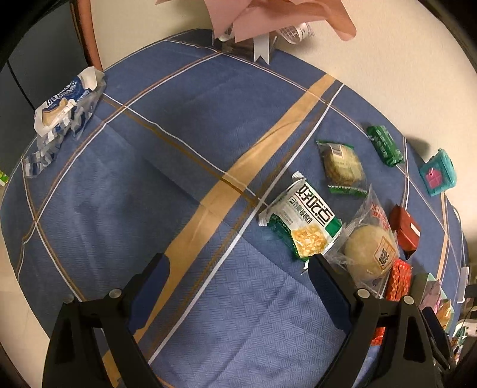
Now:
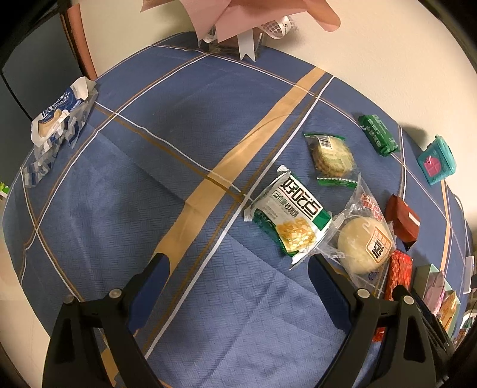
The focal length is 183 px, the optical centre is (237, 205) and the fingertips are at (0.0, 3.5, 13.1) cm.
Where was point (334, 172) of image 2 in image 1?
[344, 180]
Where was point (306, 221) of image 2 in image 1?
[319, 228]
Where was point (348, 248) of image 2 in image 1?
[357, 255]
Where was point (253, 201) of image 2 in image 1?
[268, 206]
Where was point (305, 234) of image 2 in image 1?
[318, 241]
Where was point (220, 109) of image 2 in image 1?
[233, 111]
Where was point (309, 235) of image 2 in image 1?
[322, 242]
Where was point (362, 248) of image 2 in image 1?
[370, 256]
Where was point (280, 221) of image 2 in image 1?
[295, 227]
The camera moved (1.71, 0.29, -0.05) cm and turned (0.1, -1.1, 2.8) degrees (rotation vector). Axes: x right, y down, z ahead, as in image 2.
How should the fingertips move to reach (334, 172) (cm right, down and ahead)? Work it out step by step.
Match in image 1: (344, 180)
Lens distortion: too large to triangulate
Depth ≈ 18.7 cm
Right of the camera ≈ 11.1 cm
Down from the camera ≈ -3.8 cm
Offset = (right, down, depth) - fingertips = (11.1, -3.8, 18.7) - (0.0, 3.5, 13.1) = (11.1, -7.3, 5.6) cm
Between the fingers? no
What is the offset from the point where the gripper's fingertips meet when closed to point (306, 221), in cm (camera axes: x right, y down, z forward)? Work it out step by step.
Match in image 1: (319, 228)
Lens distortion: too large to triangulate
Depth ≈ 15.0 cm
Right of the camera ≈ 5.9 cm
Down from the camera ≈ 1.4 cm
Offset = (right, down, depth) - fingertips = (5.9, 1.4, 15.0) - (0.0, 3.5, 13.1) = (5.9, -2.1, 1.9) cm
Between the fingers? no
